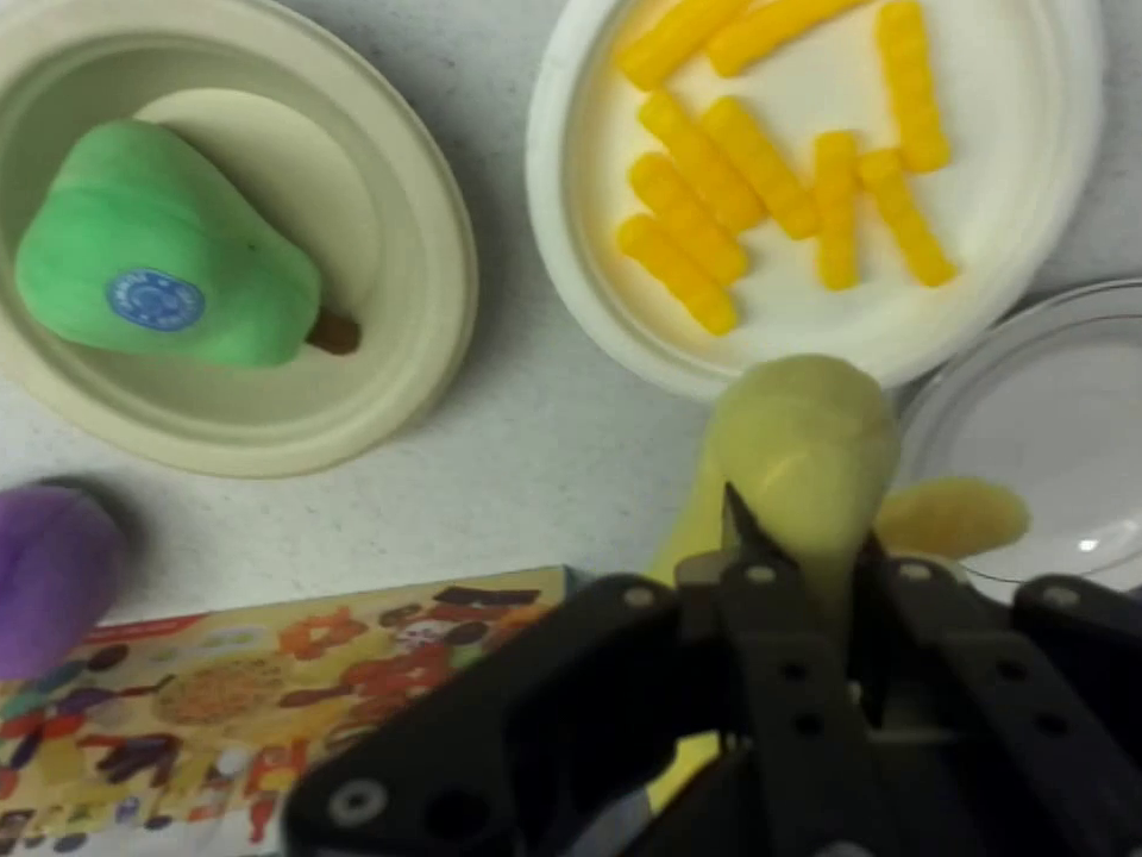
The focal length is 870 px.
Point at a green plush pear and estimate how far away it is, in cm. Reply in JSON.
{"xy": [164, 245], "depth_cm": 24.1}
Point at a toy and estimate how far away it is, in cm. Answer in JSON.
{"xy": [807, 435], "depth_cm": 14.5}
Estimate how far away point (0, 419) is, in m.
0.327
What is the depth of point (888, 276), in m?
0.304
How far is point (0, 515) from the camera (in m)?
0.310
